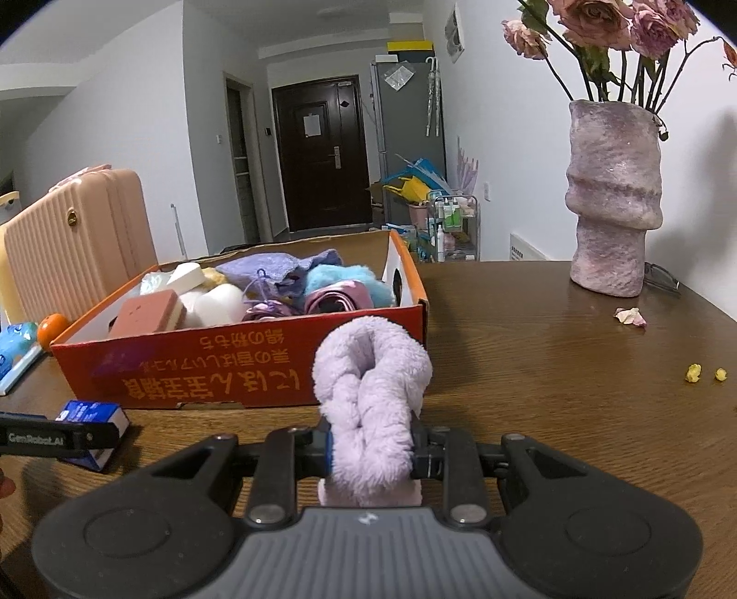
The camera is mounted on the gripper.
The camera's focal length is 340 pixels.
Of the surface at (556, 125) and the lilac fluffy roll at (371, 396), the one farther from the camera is the surface at (556, 125).
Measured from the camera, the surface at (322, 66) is 3.44m away.
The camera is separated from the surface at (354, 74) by 3.51m.
